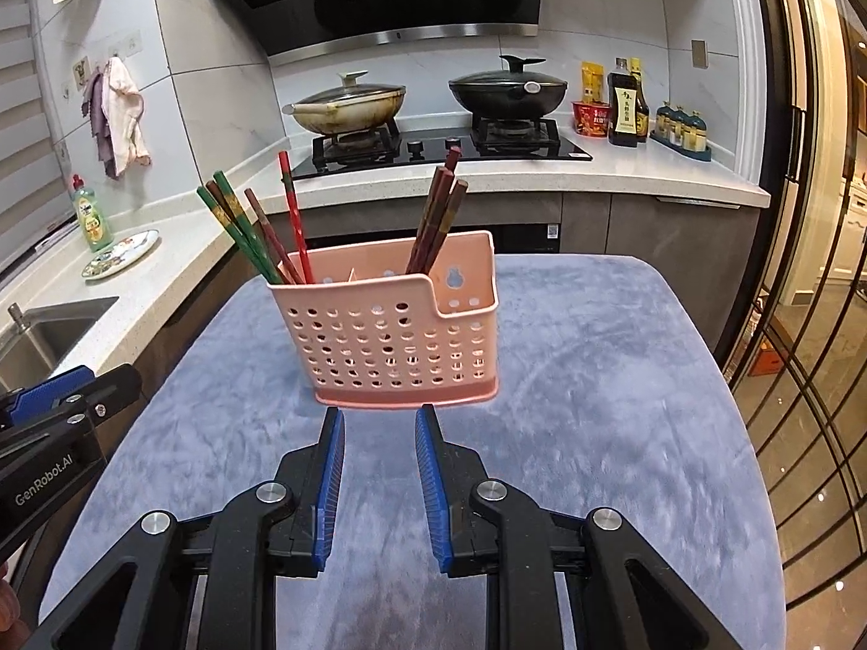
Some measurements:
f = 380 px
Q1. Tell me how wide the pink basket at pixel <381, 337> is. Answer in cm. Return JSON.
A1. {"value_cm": 18}

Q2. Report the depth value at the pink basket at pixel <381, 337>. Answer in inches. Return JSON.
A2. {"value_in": 13}

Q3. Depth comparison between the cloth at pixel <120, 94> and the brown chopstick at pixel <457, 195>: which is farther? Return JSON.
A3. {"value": "cloth"}

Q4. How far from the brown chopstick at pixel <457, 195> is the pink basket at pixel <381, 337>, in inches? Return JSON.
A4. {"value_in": 5}

